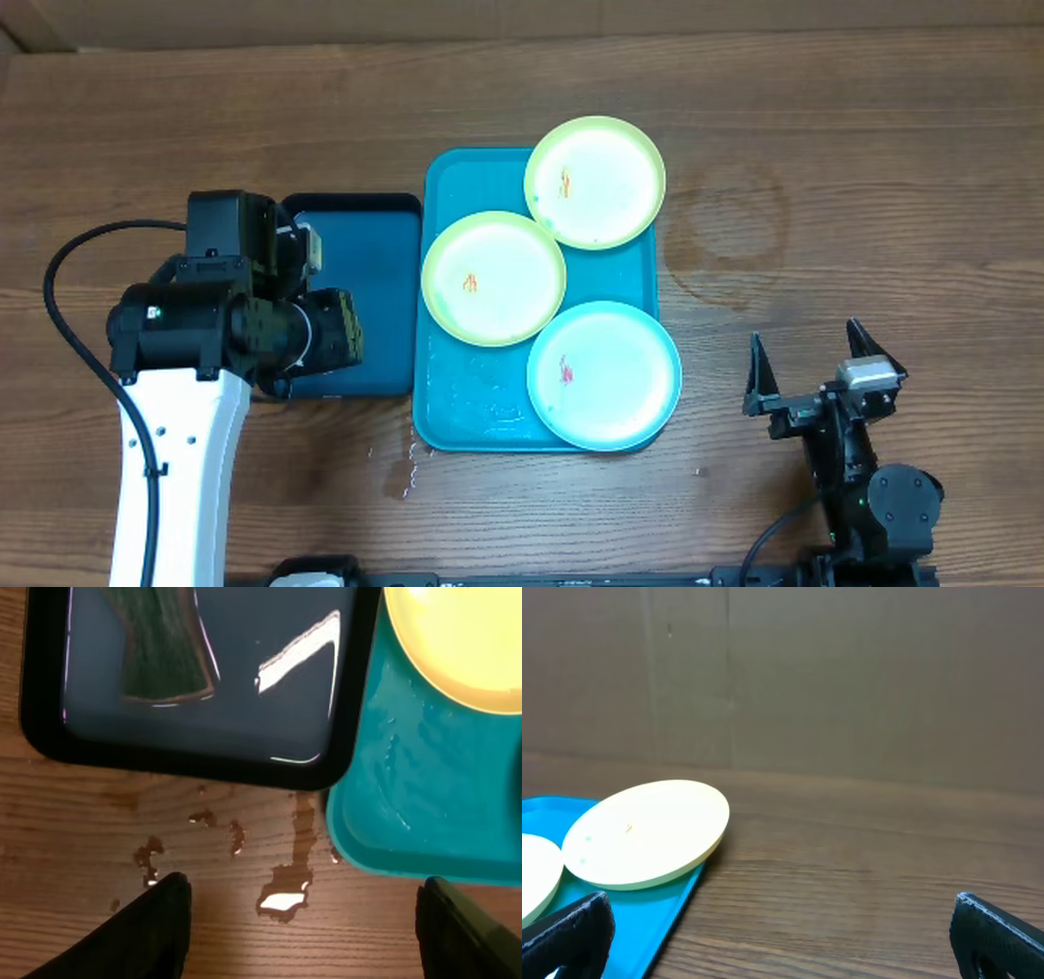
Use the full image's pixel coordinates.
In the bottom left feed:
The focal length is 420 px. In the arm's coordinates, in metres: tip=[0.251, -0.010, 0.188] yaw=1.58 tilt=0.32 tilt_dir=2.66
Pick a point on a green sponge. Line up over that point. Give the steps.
Green sponge: at (155, 621)
Going straight down, the gripper lands at: (261, 746)
Offset right in the image ≈ -0.059 m
Offset up in the image ≈ 0.076 m
Image right, in the arm's axes = (cos(yaw), sin(yaw)) = (cos(1.58), sin(1.58)) = (-0.009, 1.000)
Image up, in the arm's axes = (-sin(yaw), cos(yaw)) = (-1.000, -0.009)
Move = offset right * image right + offset up * image up = -0.059 * (-0.009, 1.000) + 0.076 * (-1.000, -0.009) = (-0.075, -0.060) m
New position = tip + move = (0.251, -0.010) + (-0.075, -0.060) = (0.176, -0.070) m
Length of the move = sqrt((-0.075)^2 + (-0.060)^2) = 0.096 m
Lined up already (within 0.02 m)? 0.096 >= 0.02, so no
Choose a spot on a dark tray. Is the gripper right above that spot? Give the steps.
Dark tray: at (277, 588)
Going straight down, the gripper lands at: (261, 746)
Offset right in the image ≈ 0.011 m
Offset up in the image ≈ 0.100 m
Image right, in the arm's axes = (cos(yaw), sin(yaw)) = (cos(1.58), sin(1.58)) = (-0.009, 1.000)
Image up, in the arm's axes = (-sin(yaw), cos(yaw)) = (-1.000, -0.009)
Move = offset right * image right + offset up * image up = 0.011 * (-0.009, 1.000) + 0.100 * (-1.000, -0.009) = (-0.100, 0.010) m
New position = tip + move = (0.251, -0.010) + (-0.100, 0.010) = (0.151, 0.000) m
Length of the move = sqrt((-0.100)^2 + 0.010^2) = 0.100 m
Lined up (within 0.02 m)? 0.100 >= 0.02, so no
